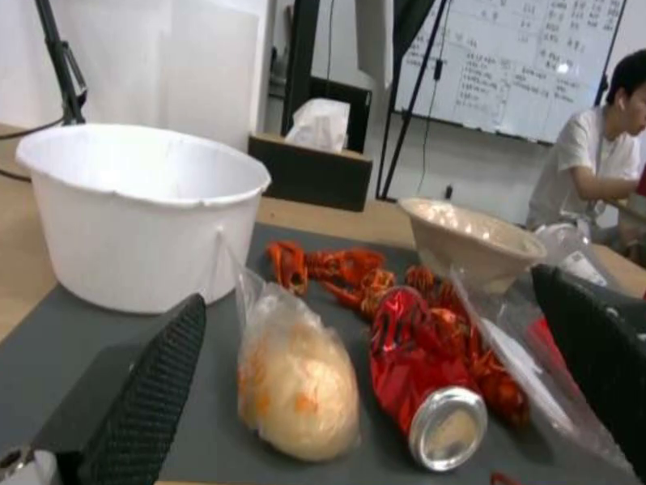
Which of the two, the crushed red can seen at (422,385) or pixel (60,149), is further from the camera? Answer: Pixel (60,149).
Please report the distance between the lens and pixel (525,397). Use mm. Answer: 332 mm.
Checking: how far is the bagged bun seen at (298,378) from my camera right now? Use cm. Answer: 25.6 cm.
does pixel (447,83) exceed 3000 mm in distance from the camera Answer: No.
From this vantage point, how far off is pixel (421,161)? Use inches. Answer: 103.6 in.
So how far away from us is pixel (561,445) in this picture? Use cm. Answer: 32.6 cm.
